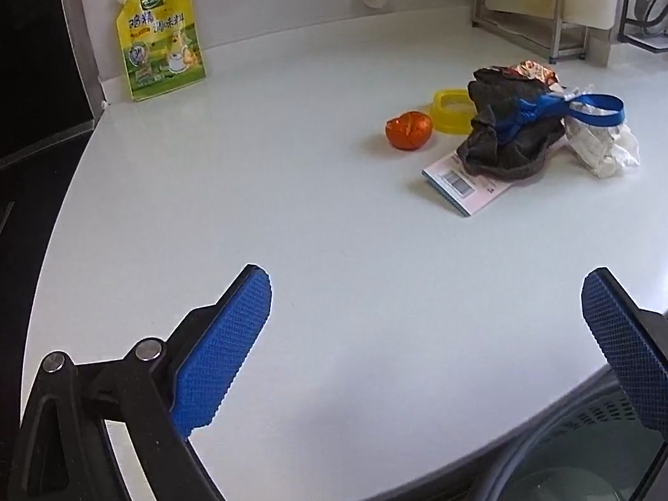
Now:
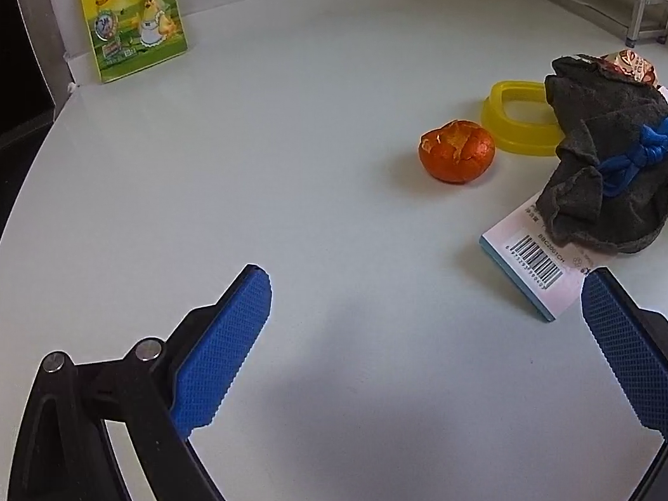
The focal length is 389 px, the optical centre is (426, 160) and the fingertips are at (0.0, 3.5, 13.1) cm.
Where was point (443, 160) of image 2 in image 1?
[399, 132]
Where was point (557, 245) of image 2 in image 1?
[472, 175]
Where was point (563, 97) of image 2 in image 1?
[478, 93]
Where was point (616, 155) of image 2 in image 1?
[505, 119]
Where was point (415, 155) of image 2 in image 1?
[382, 135]
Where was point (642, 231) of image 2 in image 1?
[525, 162]
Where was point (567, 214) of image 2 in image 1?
[477, 157]
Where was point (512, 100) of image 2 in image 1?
[450, 102]
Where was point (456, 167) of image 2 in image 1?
[407, 136]
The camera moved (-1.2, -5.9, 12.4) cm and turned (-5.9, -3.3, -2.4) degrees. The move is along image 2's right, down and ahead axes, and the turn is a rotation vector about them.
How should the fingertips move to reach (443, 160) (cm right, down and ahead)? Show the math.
Same point in image 1: (399, 132)
Lens distortion: small
Corrected for the turn = (399, 132) rotated by (5.9, 3.3, 2.4) degrees = (423, 91)
Parallax in y = 91 − 160 = -69 px
Pixels from centre = 91 − 160 = -69 px
Depth = (focal length × move down − pixels from centre × move ahead) ÷ parallax = (389 × (-5.9) − (-69) × 12.4) ÷ (-69) = (-2295.1 − (-855.6)) ÷ (-69) = -1439.5 ÷ (-69) = 20.9 cm
Right of the camera = (x − centre x) × depth ÷ focal length = (443 − 426) × 20.9 ÷ 389 = 0.9 cm
Down from the camera = (y − centre y) × depth ÷ focal length = (160 − 160) × 20.9 ÷ 389 = 0.0 cm
Offset = (right, down, depth) − fingertips = (0.9, 0.0, 20.9) − (0.0, 3.5, 13.1) = (0.9, -3.5, 7.8) cm
Between the fingers? no
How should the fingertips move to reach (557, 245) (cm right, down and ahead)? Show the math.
Same point in image 1: (472, 175)
Lens distortion: small
Corrected for the turn = (472, 175) rotated by (5.9, 3.3, 2.4) degrees = (495, 137)
Parallax in y = 137 − 245 = -108 px
Pixels from centre = 137 − 160 = -23 px
Depth = (focal length × move down − pixels from centre × move ahead) ÷ parallax = (389 × (-5.9) − (-23) × 12.4) ÷ (-108) = (-2295.1 − (-285.2)) ÷ (-108) = -2009.9 ÷ (-108) = 18.6 cm
Right of the camera ≈ 6.7 cm
Down from the camera ≈ 4.3 cm
Offset = (right, down, depth) − fingertips = (6.7, 4.3, 18.6) − (0.0, 3.5, 13.1) = (6.7, 0.8, 5.5) cm
Between the fingers? no
